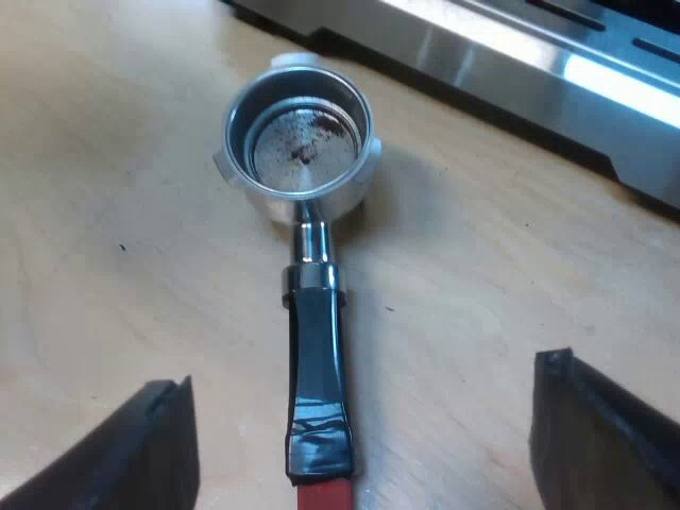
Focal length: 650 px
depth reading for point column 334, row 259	10.7 inches
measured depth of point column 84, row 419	10.9 inches
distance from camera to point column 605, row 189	12.1 inches
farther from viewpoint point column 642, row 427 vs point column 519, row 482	point column 519, row 482
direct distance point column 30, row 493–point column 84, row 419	8.6 inches
